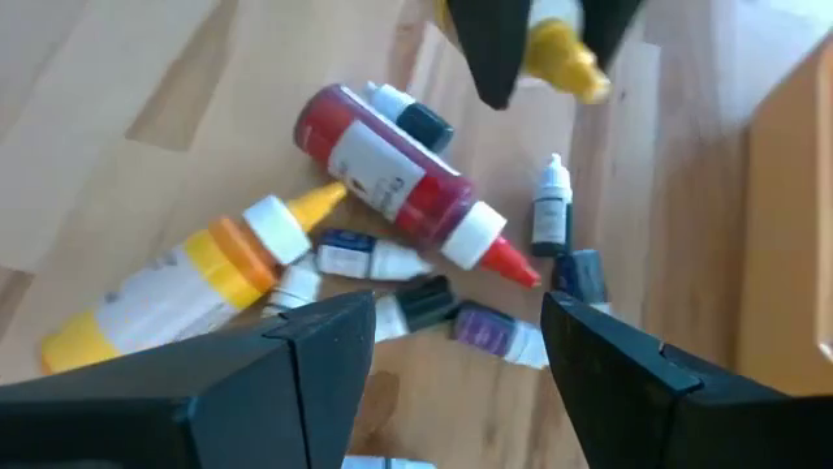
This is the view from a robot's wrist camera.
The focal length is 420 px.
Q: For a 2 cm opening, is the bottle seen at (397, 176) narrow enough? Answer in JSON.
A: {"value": false}
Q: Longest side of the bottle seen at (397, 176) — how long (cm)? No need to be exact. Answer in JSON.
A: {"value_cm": 12}
